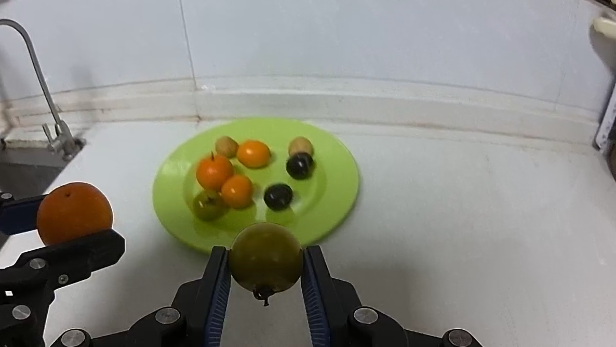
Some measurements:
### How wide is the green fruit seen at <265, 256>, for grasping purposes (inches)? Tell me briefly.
The green fruit seen at <265, 256>: about 1.0 in.

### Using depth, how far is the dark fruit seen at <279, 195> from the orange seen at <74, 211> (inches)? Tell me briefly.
Best guess: 7.8 in.

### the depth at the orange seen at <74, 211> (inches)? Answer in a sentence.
It's 5.1 in away.

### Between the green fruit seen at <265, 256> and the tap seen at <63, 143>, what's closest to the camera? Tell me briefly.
Closer: the green fruit

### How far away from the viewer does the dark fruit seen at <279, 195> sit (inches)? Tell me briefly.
Around 11.8 in.

